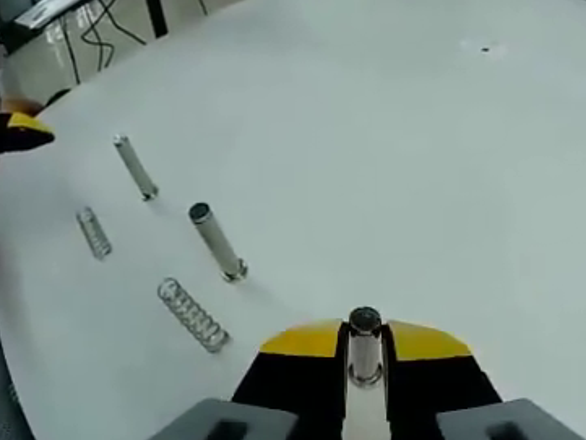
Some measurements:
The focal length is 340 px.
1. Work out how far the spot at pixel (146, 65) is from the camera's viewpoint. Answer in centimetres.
49.4 centimetres.
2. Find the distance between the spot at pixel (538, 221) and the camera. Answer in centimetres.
20.1 centimetres.
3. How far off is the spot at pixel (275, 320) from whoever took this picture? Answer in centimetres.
19.0 centimetres.
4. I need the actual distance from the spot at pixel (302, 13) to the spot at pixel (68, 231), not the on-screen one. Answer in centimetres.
51.4 centimetres.
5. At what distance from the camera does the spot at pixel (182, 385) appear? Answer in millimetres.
169 millimetres.
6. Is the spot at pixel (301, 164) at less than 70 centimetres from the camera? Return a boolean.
True
